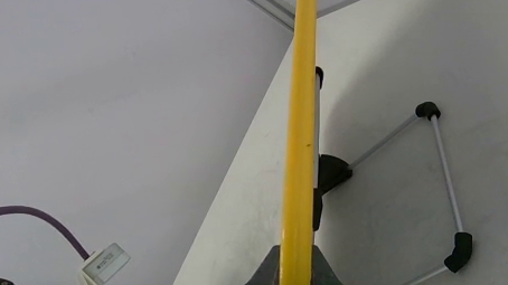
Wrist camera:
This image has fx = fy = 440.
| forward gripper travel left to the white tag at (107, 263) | 14.6cm. |
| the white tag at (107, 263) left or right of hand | Left. |
